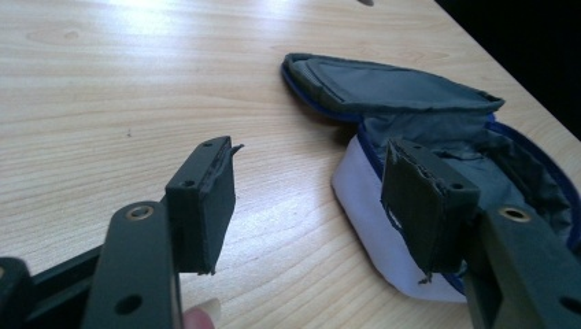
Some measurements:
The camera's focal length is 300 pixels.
**Question:** The surface at column 439, row 43 and the surface at column 6, row 233: which of them is farther from the lens? Reply in plain English.
**Answer:** Out of the surface at column 439, row 43 and the surface at column 6, row 233, the one further from the camera is the surface at column 439, row 43.

**Question:** Which of the two, the surface at column 226, row 15 or the surface at column 92, row 73, is further from the camera? Reply in plain English.
**Answer:** From the camera's viewpoint, the farther of the surface at column 226, row 15 and the surface at column 92, row 73 is the surface at column 226, row 15.

**Question:** Looking at this photo, is the surface at column 358, row 78 or the surface at column 429, row 50 farther from where the picture was taken? Reply in plain English.
**Answer:** Of the surface at column 358, row 78 and the surface at column 429, row 50, the camera is farther from the surface at column 429, row 50.

**Question:** I'd like the distance from the camera to the case at column 403, row 89. Reply in plain English.
**Answer:** Along the camera's viewing axis, the case at column 403, row 89 is 27cm out.

**Question:** need distance the case at column 403, row 89 to the surface at column 103, row 225
Reply in plain English.
**Answer:** Going straight from the case at column 403, row 89 to the surface at column 103, row 225 covers 25cm.

**Question:** What's the distance from my viewpoint to the surface at column 103, row 225? Reply in plain English.
**Answer:** The estimated depth of the surface at column 103, row 225 from the camera is 14cm.

**Question:** Next, the distance between the surface at column 358, row 78 and the surface at column 226, row 15. Reply in plain English.
**Answer:** The straight-line distance between the surface at column 358, row 78 and the surface at column 226, row 15 is 14cm.

